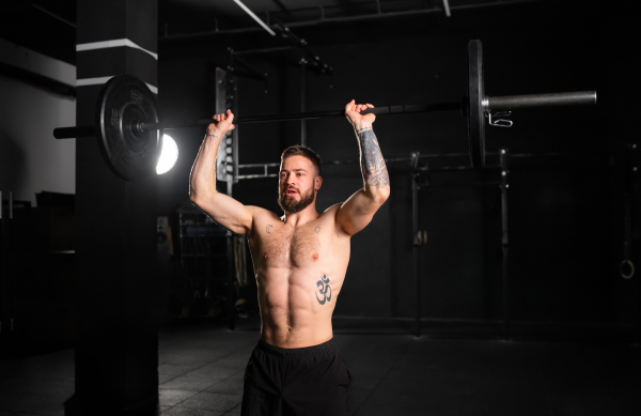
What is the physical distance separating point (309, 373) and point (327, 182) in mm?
4642

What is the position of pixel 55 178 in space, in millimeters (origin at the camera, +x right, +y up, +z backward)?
(-3410, 384, -6895)

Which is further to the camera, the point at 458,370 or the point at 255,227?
the point at 458,370

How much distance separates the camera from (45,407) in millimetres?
3451

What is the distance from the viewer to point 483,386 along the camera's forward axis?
3717mm

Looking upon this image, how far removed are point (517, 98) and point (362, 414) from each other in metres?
2.15

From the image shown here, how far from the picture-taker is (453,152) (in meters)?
6.22

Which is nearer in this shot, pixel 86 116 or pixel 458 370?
pixel 86 116

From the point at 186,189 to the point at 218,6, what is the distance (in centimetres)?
235

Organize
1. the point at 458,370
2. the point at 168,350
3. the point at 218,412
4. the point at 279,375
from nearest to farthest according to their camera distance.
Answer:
the point at 279,375, the point at 218,412, the point at 458,370, the point at 168,350

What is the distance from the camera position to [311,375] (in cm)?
202

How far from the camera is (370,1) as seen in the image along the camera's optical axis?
581 centimetres

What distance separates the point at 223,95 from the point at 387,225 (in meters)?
2.39

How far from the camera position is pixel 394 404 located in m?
3.39

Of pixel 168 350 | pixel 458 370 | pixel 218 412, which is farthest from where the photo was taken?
pixel 168 350

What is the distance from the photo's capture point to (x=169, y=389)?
12.4 feet

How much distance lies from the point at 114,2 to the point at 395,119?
371 centimetres

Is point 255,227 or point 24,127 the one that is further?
point 24,127

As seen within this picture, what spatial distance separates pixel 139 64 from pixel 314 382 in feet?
7.89

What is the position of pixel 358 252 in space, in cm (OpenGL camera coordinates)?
(45, -53, -638)

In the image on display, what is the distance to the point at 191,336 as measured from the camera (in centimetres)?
558

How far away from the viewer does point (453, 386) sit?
147 inches

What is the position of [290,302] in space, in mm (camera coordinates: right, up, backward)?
(-119, -368, -2102)
